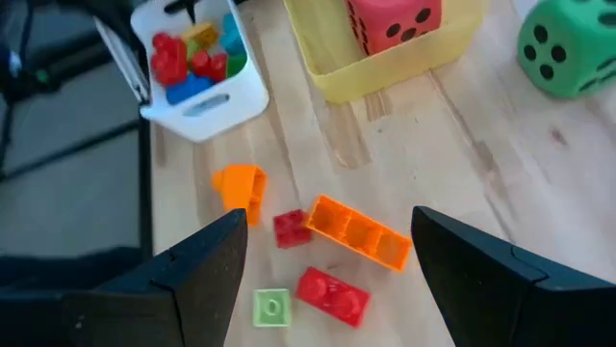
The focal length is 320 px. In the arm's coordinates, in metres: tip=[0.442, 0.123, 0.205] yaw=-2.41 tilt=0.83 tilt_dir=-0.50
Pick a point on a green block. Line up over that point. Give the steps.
Green block: pixel (272, 299)
Going straight down, the gripper lands at: (393, 276)
Gap right in the image ≈ -0.109 m
Gap up in the image ≈ -0.019 m
Image right, in the arm's axes = (cos(yaw), sin(yaw)) = (cos(-2.41), sin(-2.41)) = (-0.744, -0.668)
Image up, in the arm's axes = (-sin(yaw), cos(yaw)) = (0.668, -0.744)
Move = gap right × image right + gap up × image up = -0.109 × (-0.744, -0.668) + (-0.019) × (0.668, -0.744) = (0.068, 0.087) m
New position = tip + move = (0.442, 0.123) + (0.068, 0.087) = (0.510, 0.210) m
Length of the move = √(0.068² + 0.087²) = 0.110 m
Lined up before moving (within 0.02 m)? 0.110 ≥ 0.02, so no
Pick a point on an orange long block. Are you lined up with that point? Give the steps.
Orange long block: pixel (334, 220)
Going straight down, the gripper lands at: (393, 276)
Gap right in the image ≈ -0.042 m
Gap up in the image ≈ 0.044 m
Image right, in the arm's axes = (cos(yaw), sin(yaw)) = (cos(-2.41), sin(-2.41)) = (-0.744, -0.668)
Image up, in the arm's axes = (-sin(yaw), cos(yaw)) = (0.668, -0.744)
Move = gap right × image right + gap up × image up = -0.042 × (-0.744, -0.668) + 0.044 × (0.668, -0.744) = (0.061, -0.005) m
New position = tip + move = (0.442, 0.123) + (0.061, -0.005) = (0.503, 0.118) m
Length of the move = √(0.061² + (-0.005)²) = 0.061 m
Lined up (within 0.02 m)? 0.061 ≥ 0.02, so no
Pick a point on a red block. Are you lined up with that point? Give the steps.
Red block: pixel (334, 297)
Going straight down, the gripper lands at: (393, 276)
Gap right in the image ≈ -0.047 m
Gap up in the image ≈ -0.018 m
Image right, in the arm's axes = (cos(yaw), sin(yaw)) = (cos(-2.41), sin(-2.41)) = (-0.744, -0.668)
Image up, in the arm's axes = (-sin(yaw), cos(yaw)) = (0.668, -0.744)
Move = gap right × image right + gap up × image up = -0.047 × (-0.744, -0.668) + (-0.018) × (0.668, -0.744) = (0.023, 0.045) m
New position = tip + move = (0.442, 0.123) + (0.023, 0.045) = (0.465, 0.168) m
Length of the move = √(0.023² + 0.045²) = 0.051 m
Lined up (within 0.02 m)? 0.051 ≥ 0.02, so no
